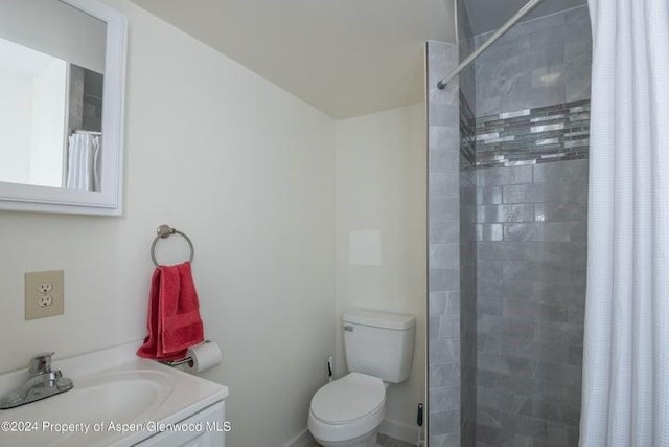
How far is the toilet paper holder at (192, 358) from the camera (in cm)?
124.6
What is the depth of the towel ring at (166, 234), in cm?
130.5
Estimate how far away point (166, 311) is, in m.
1.210
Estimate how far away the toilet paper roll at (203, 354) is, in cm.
128.7
